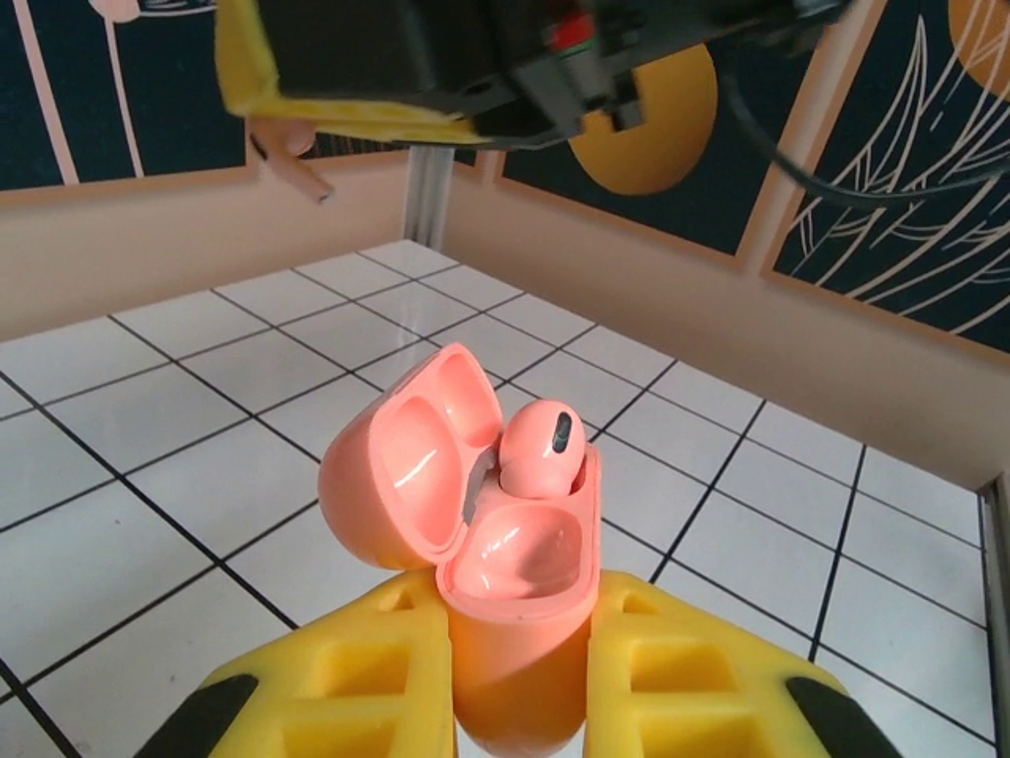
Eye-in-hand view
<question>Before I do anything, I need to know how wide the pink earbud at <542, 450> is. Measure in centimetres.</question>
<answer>1.6 cm</answer>
